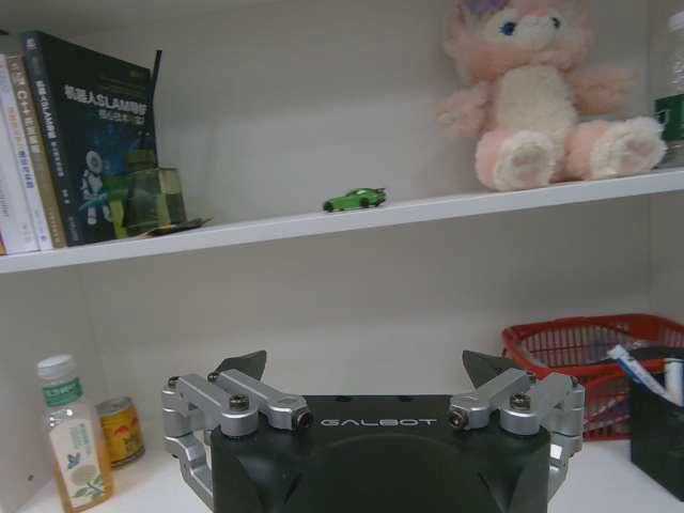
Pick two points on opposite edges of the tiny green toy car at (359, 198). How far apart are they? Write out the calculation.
Actual size ≈ 7.8 cm
Edge pixels: (324, 203), (386, 195)
Apparent size = √((386 − 324)² + (203 − 195)²) = 63 px
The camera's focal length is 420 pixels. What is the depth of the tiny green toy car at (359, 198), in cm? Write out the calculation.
Depth = focal length × actual size ÷ apparent size = 420 × 7.8 ÷ 63 = 52.0 cm
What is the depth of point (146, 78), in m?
0.663
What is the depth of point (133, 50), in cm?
66.8
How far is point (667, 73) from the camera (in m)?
0.512
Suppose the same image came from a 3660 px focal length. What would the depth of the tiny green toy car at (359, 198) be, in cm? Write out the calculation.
Depth = focal length × actual size ÷ apparent size = 3660 × 7.8 ÷ 63 = 453.1 cm
